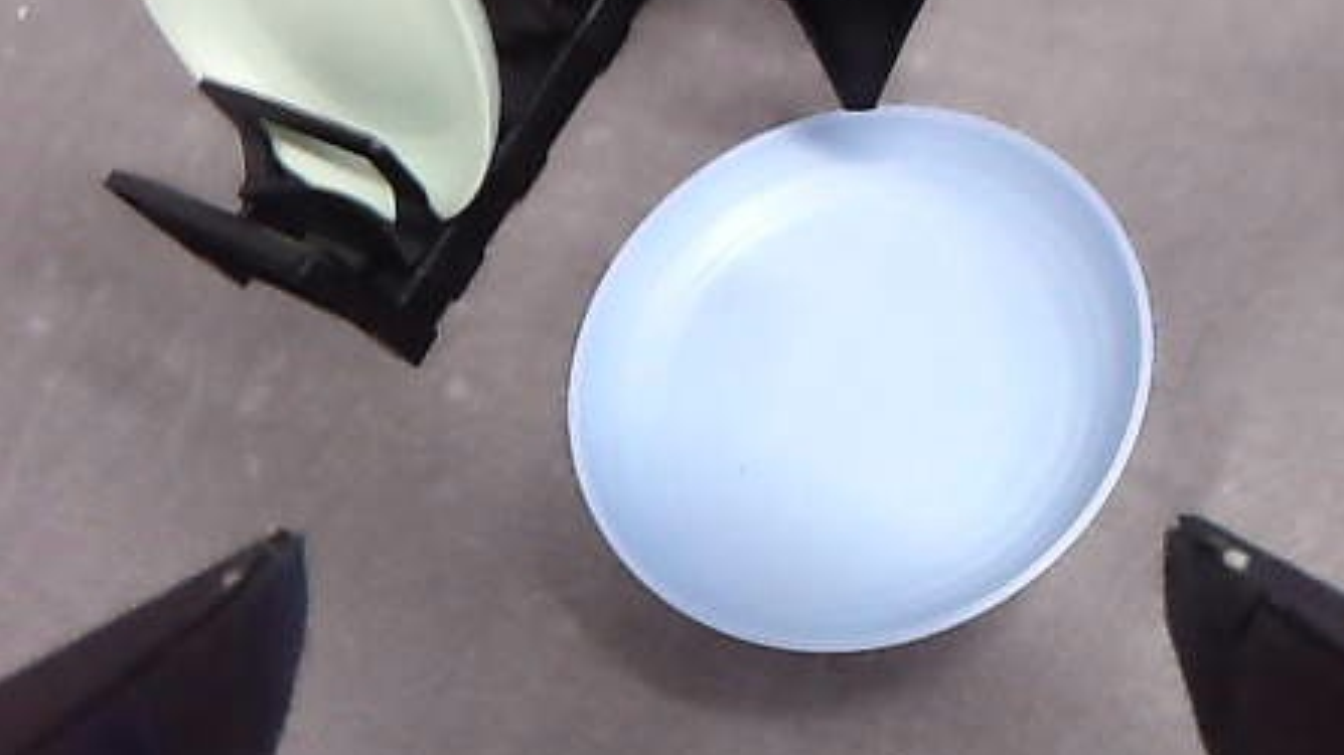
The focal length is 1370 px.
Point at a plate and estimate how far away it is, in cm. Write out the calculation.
Location: (859, 379)
Opposite edges: (592, 513), (1127, 246)
Size in the image = √((1127 - 592)² + (513 - 246)²) = 598 px
Real size ≈ 19.8 cm
Depth = focal length · real size / size in the image = 1370 · 19.8 / 598 = 45.4 cm
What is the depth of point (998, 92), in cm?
51.6
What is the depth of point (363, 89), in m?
0.56
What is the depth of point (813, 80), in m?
0.55
